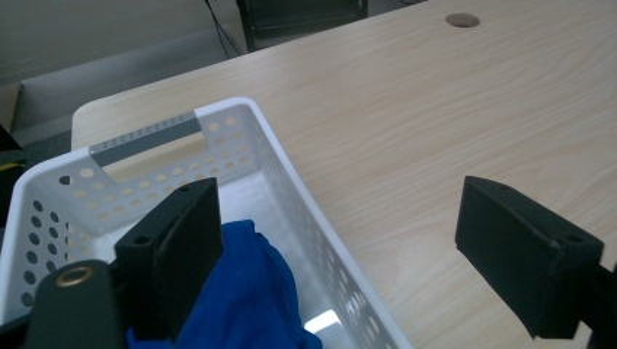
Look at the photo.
I'm trying to tell which is farther from the camera, the surface at (9, 79) or the blue cloth at pixel (251, 291). -> Looks like the surface at (9, 79).
I'm trying to tell which is farther from the camera, the surface at (512, 285) or the basket at pixel (287, 181). -> Looks like the basket at pixel (287, 181).
I'm trying to tell which is farther from the camera, the surface at (41, 39) or the surface at (425, 47). -> Looks like the surface at (41, 39).
